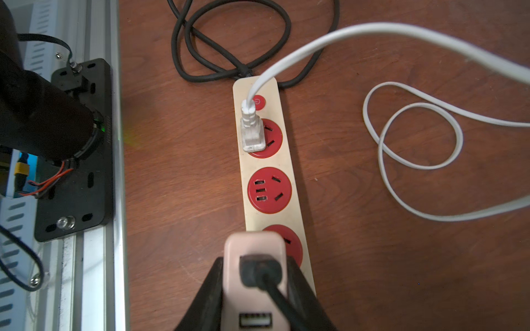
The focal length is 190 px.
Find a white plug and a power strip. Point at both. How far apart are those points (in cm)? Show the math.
White plug: at (252, 133), depth ≈ 14.8 cm
Power strip: at (273, 211), depth ≈ 14.8 cm
Offset across the image ≈ 6.0 cm
Depth offset = 14.8 - 14.8 = 0.0 cm
Straight-line distance = sqrt(offset across the image^2 + depth offset^2) = sqrt(6.0^2 + 0.0^2) = 6.0 cm
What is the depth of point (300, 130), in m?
0.195
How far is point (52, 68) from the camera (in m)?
0.240
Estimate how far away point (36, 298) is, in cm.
16.8
